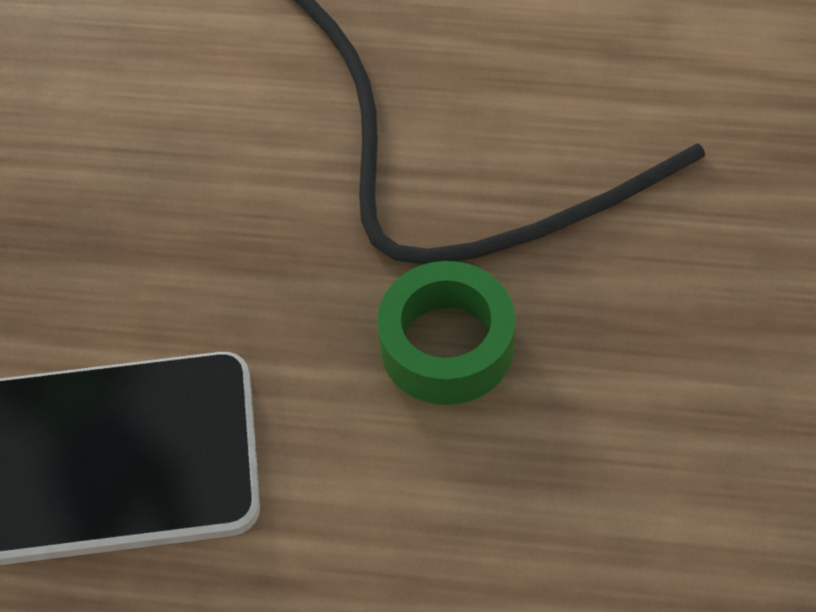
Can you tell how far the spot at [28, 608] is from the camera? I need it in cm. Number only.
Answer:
50.4
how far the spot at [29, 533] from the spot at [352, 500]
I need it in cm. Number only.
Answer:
10.9
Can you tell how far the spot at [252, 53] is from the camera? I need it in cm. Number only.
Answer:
62.9
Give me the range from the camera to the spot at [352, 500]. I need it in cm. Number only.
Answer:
52.1
